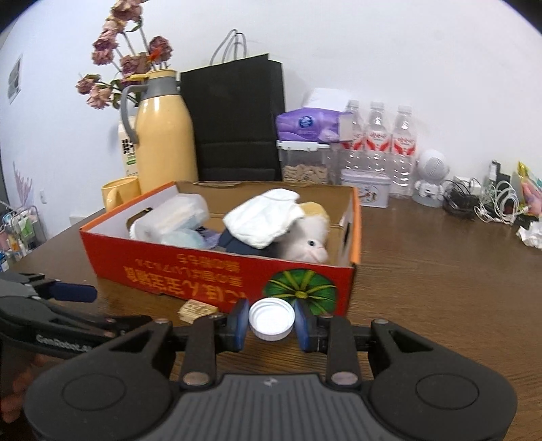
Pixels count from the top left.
Which object, the wrapped pack seen at x=169, y=217 or the white bottle cap seen at x=271, y=319, has more distance to the camera? Answer in a sentence.
Checking the wrapped pack seen at x=169, y=217 against the white bottle cap seen at x=271, y=319, the farther from the camera turns out to be the wrapped pack.
Would the white cloth seen at x=264, y=221 be more than 6.2 inches from the camera in this shot?
yes
Depth-wise, how much farther is the tabletop seen at x=440, y=288 than pixel x=208, y=256? Answer in a sentence.
From the viewpoint, the tabletop seen at x=440, y=288 is farther than pixel x=208, y=256 by approximately 1.8 inches.
Camera distance of pixel x=329, y=238? Tell me briefly.
Pixel x=329, y=238 lies at roughly 14.2 inches from the camera.
distance the plush toy seen at x=307, y=237 and pixel x=208, y=256
Answer in a sentence.
The actual distance between the plush toy seen at x=307, y=237 and pixel x=208, y=256 is close to 4.4 inches.
What is the depth value of pixel x=360, y=340? Tell me briefly.
The scene depth at pixel x=360, y=340 is 3.4 inches.
How far from the white bottle cap seen at x=271, y=319 is the wrapped pack seen at x=169, y=217? Answer in a sentence.
The actual distance between the wrapped pack seen at x=169, y=217 and the white bottle cap seen at x=271, y=319 is close to 8.7 inches.
